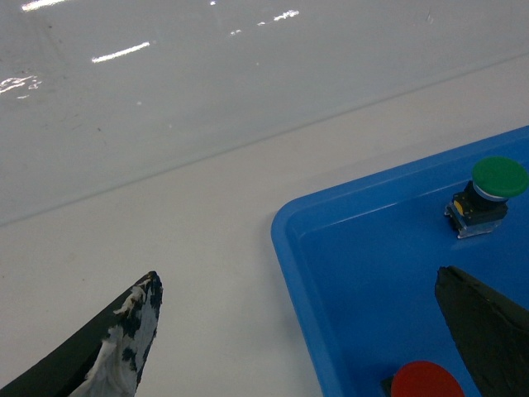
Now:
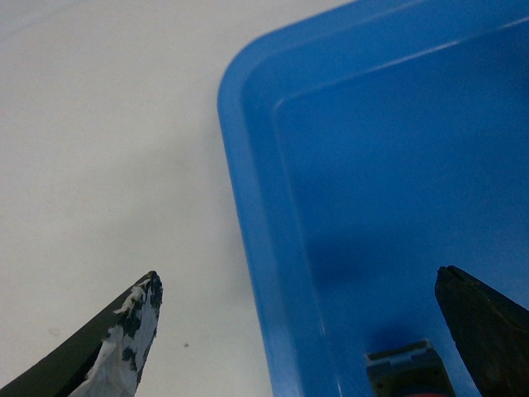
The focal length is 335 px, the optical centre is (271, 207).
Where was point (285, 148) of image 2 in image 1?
[309, 261]
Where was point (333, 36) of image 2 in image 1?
[335, 200]
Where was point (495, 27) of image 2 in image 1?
[416, 197]
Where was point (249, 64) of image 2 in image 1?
[289, 213]
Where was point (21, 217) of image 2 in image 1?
hidden
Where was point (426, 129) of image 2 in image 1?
[390, 249]
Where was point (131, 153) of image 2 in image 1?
[202, 266]
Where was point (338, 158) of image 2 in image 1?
[342, 266]
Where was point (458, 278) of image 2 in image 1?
on the gripper
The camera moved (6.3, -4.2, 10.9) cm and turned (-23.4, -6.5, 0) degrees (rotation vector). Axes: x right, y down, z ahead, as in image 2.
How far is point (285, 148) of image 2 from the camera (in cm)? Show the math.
Same point in image 1: (309, 261)
Lens distortion: small
Without the rotation = (309, 261) rotated by (23.4, 6.5, 0) degrees = (350, 122)
Parallax in x = 350 - 285 = 65 px
Pixels from centre = 350 - 271 = 79 px
Depth = (focal length * move right - pixels from centre * move ahead) / parallax = (335 * 6.3 - 79 * 10.9) / 65 = (2110.5 - 861.1) / 65 = 1249.4 / 65 = 19.2 cm
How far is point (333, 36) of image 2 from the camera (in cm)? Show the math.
Same point in image 1: (335, 200)
Lens distortion: small
Without the rotation = (335, 200) rotated by (23.4, 6.5, 0) degrees = (385, 51)
Parallax in x = 385 - 333 = 52 px
Pixels from centre = 385 - 271 = 114 px
Depth = (focal length * move right - pixels from centre * move ahead) / parallax = (335 * 6.3 - 114 * 10.9) / 52 = (2110.5 - 1242.6) / 52 = 867.9 / 52 = 16.7 cm
